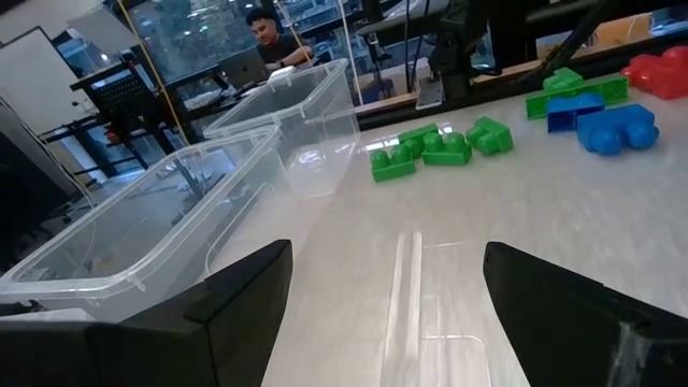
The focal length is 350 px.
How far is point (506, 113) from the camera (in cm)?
56.2
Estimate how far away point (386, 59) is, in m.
1.089
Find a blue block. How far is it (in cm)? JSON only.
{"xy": [564, 108], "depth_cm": 44.8}
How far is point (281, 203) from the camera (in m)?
0.411
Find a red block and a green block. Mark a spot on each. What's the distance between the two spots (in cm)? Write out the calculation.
Red block: pixel (656, 73), depth ≈ 44.8 cm
Green block: pixel (447, 151), depth ≈ 48.8 cm
Offset across the image ≈ 27.8 cm
Depth offset = 48.8 − 44.8 = 4.0 cm
Straight-line distance = √(offset across the image² + depth offset²) = √(27.8² + 4.0²) = 28.1 cm
